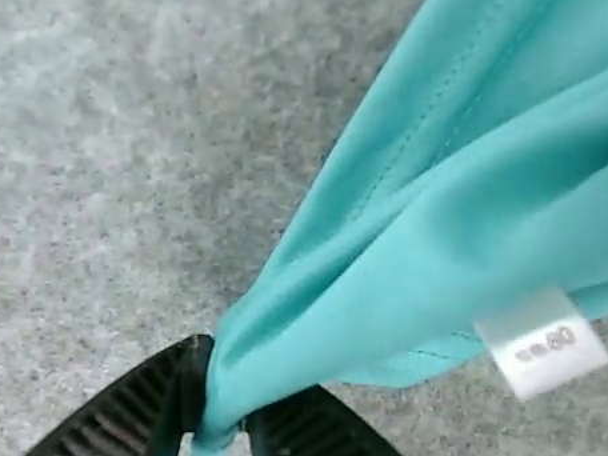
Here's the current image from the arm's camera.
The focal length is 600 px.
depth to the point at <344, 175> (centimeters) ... 11.4
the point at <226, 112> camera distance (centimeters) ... 11.7
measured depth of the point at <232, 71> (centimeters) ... 11.4
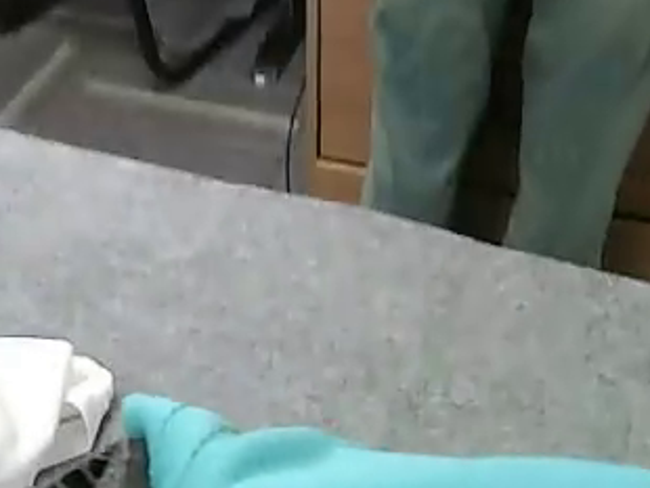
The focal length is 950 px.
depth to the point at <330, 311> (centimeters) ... 56.5
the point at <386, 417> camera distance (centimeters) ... 51.0
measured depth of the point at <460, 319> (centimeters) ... 56.3
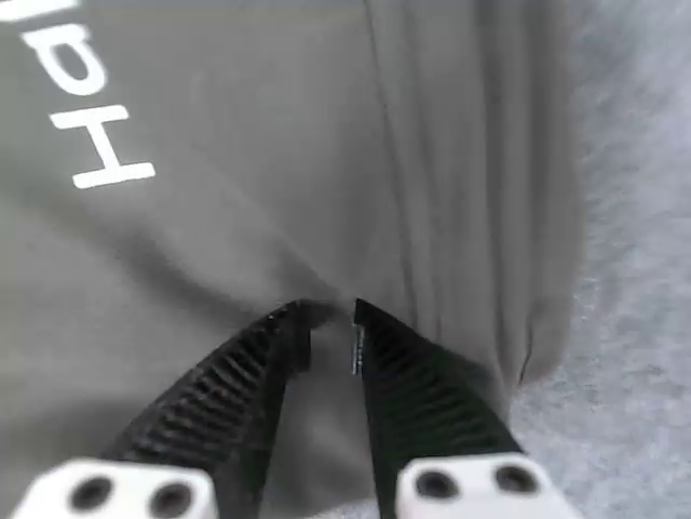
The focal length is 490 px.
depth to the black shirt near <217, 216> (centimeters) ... 13.5
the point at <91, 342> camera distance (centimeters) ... 13.9
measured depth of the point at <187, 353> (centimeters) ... 14.3
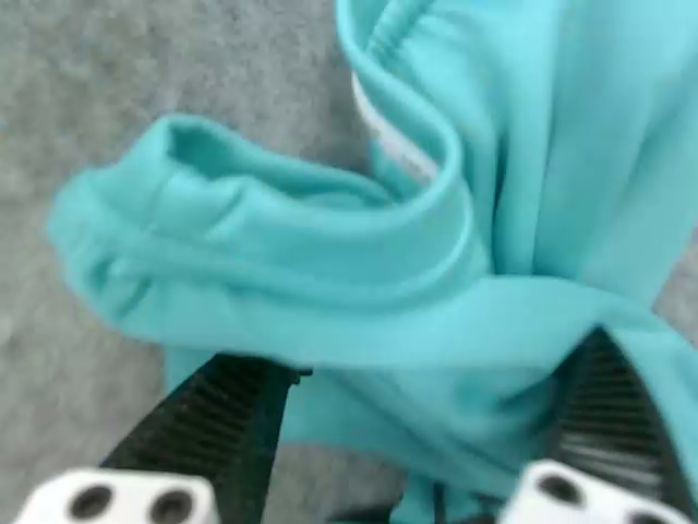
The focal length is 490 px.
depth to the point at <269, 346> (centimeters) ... 10.4
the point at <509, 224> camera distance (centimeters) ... 11.4
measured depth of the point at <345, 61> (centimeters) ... 11.6
